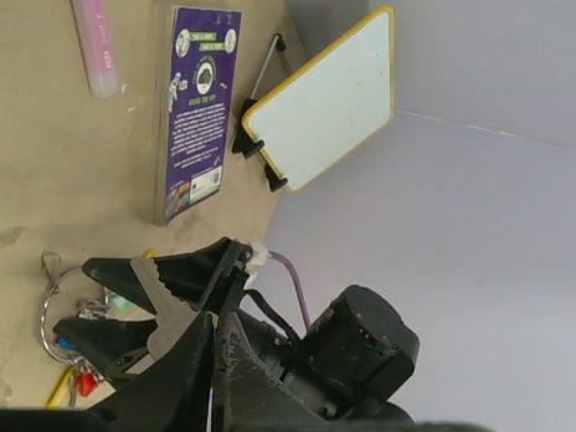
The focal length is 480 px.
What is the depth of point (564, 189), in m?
0.752
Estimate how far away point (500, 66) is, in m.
0.624
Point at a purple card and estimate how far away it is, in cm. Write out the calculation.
Pixel: (205, 32)
Edge pixels: (186, 208), (208, 10)
Size in pixels = √((208 - 186)² + (208 - 10)²) = 199 px
True size ≈ 19.3 cm
Depth = focal length · true size / size in pixels = 480 · 19.3 / 199 = 46.6 cm
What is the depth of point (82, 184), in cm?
38.8
